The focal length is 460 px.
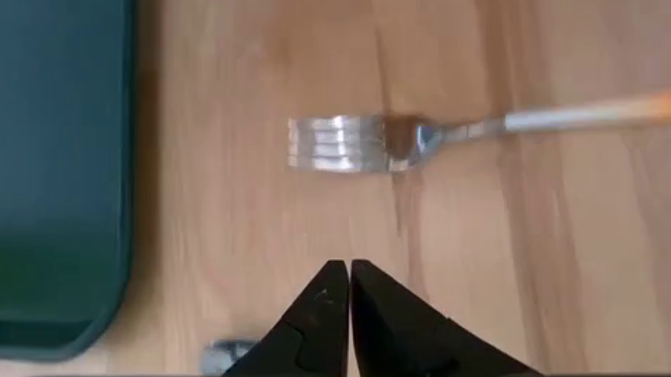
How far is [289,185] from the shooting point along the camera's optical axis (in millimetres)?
238

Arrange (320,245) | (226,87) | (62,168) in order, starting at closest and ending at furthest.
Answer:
1. (320,245)
2. (226,87)
3. (62,168)

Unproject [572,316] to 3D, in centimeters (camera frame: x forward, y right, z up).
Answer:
(18.2, 9.3, -5.0)

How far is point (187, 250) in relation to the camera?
0.842ft

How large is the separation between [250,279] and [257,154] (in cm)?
6.8

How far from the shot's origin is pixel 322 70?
9.42 inches

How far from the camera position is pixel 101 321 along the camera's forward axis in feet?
0.80

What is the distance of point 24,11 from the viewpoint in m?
0.34

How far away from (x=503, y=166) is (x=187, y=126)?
0.18m

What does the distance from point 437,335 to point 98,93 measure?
0.30m

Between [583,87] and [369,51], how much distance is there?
0.10 m

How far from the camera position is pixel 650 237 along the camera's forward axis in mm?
176

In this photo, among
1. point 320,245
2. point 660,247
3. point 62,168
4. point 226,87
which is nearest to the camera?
point 660,247

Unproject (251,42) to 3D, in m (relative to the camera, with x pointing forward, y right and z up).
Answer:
(0.260, -0.049, 0.083)

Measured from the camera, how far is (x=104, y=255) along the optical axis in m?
0.28

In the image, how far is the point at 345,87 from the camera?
0.764 ft

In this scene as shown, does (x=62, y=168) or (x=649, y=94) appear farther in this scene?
(x=62, y=168)

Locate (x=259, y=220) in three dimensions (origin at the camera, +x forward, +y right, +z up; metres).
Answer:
(0.241, -0.041, -0.017)

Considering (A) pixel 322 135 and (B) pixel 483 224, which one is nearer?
(B) pixel 483 224

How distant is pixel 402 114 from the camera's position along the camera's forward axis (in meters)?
0.22

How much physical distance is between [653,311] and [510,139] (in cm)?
8.4

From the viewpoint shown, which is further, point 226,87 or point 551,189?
point 226,87

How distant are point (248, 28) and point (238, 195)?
0.318 ft
